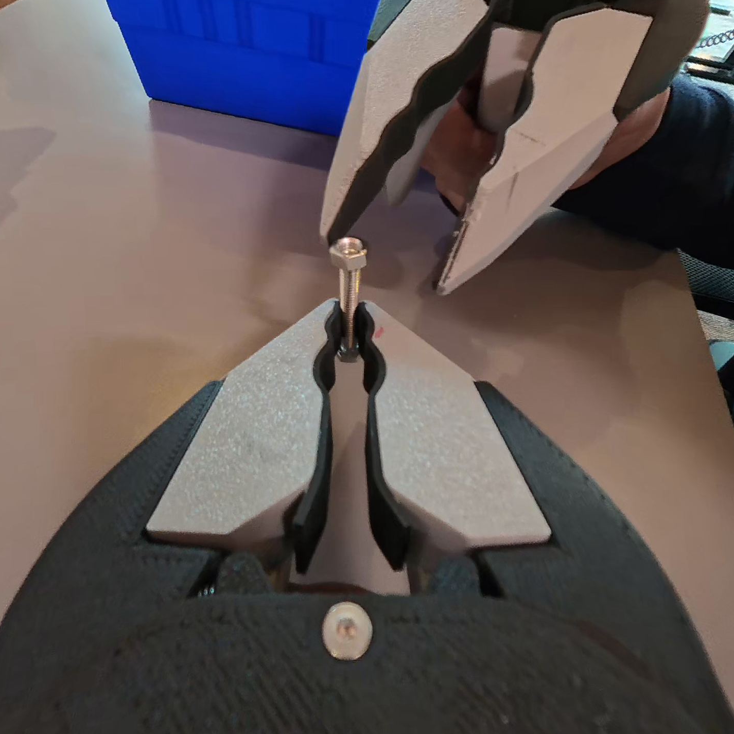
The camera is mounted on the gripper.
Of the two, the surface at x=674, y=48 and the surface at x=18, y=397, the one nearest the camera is the surface at x=674, y=48.
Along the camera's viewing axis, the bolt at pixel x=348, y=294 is 0.120 m out.
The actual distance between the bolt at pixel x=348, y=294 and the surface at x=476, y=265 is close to 0.037 m.
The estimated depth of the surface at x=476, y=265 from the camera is 0.109 m.
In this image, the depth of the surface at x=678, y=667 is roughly 0.054 m.
